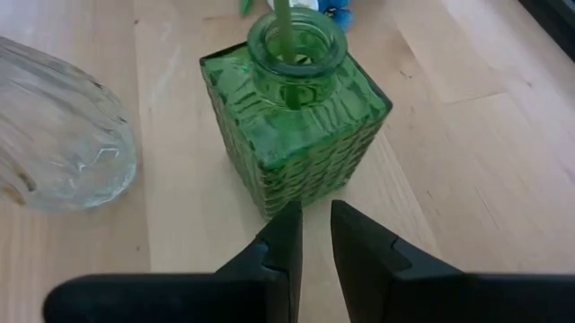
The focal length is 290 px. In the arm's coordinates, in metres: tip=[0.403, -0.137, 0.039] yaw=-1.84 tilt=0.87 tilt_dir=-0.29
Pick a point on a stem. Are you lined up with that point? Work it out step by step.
Stem: pixel (285, 31)
Going straight down, the gripper lands at: (308, 239)
Offset right in the picture ≈ -0.013 m
Offset up in the picture ≈ 0.042 m
Picture right, in the arm's axes = (cos(yaw), sin(yaw)) = (cos(-1.84), sin(-1.84)) = (-0.266, -0.964)
Picture up, in the arm's axes = (-sin(yaw), cos(yaw)) = (0.964, -0.266)
Move = offset right * picture right + offset up * picture up = -0.013 * (-0.266, -0.964) + 0.042 * (0.964, -0.266) = (0.044, 0.001) m
New position = tip + move = (0.403, -0.137) + (0.044, 0.001) = (0.447, -0.136) m
Length of the move = sqrt(0.044^2 + 0.001^2) = 0.044 m
Lined up (within 0.02 m)? 0.044 >= 0.02, so no
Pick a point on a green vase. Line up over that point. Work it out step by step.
Green vase: pixel (296, 111)
Going straight down, the gripper lands at: (308, 239)
Offset right in the picture ≈ -0.009 m
Offset up in the picture ≈ 0.025 m
Picture right, in the arm's axes = (cos(yaw), sin(yaw)) = (cos(-1.84), sin(-1.84)) = (-0.266, -0.964)
Picture up, in the arm's axes = (-sin(yaw), cos(yaw)) = (0.964, -0.266)
Move = offset right * picture right + offset up * picture up = -0.009 * (-0.266, -0.964) + 0.025 * (0.964, -0.266) = (0.026, 0.002) m
New position = tip + move = (0.403, -0.137) + (0.026, 0.002) = (0.429, -0.135) m
Length of the move = sqrt(0.026^2 + 0.002^2) = 0.026 m
Already lined up (within 0.02 m)? 0.026 >= 0.02, so no
